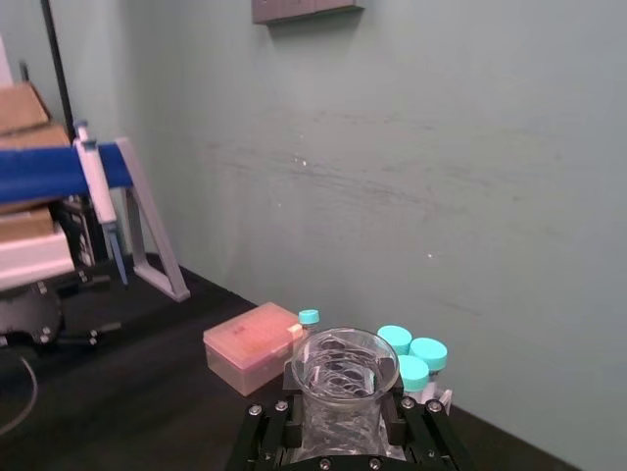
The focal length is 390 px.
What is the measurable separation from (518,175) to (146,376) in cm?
60.5

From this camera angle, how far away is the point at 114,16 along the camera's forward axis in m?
1.401

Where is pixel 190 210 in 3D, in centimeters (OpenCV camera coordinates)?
(-40.3, -8.5, 127.3)

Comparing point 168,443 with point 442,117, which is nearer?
point 168,443

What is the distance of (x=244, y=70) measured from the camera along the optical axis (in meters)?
0.990

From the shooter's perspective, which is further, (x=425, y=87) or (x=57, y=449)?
(x=425, y=87)

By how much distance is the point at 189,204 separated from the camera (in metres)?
1.272

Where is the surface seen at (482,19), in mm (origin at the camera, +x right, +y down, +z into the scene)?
(270, -346, 609)

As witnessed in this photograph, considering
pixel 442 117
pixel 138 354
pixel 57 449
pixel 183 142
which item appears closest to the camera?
pixel 57 449

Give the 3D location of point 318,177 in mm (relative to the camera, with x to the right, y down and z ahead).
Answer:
(14, -135, 885)

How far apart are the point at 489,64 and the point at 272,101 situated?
50.6 centimetres

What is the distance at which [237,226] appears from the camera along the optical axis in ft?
3.674

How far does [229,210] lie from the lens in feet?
3.716

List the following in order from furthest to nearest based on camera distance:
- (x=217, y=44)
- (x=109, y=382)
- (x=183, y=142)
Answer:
(x=183, y=142), (x=217, y=44), (x=109, y=382)

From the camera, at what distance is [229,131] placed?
1.072m

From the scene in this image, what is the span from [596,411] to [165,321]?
666 millimetres

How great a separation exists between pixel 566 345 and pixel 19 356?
0.757 m

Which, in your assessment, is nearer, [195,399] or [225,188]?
[195,399]

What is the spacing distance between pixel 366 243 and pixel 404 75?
0.339 metres

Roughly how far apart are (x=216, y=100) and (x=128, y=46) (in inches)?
21.99

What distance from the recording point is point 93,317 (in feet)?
1.696

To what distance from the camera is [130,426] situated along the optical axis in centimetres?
38.3

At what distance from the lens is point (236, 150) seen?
106.5cm
